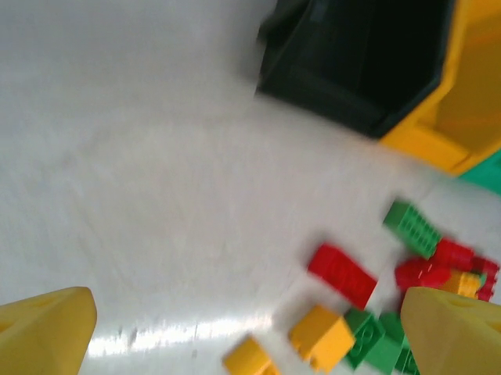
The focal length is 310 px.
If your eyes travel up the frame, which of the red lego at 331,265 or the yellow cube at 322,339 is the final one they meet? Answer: The red lego
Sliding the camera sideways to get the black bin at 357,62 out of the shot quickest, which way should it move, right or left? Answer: Left
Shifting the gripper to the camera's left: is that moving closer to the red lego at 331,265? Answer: No
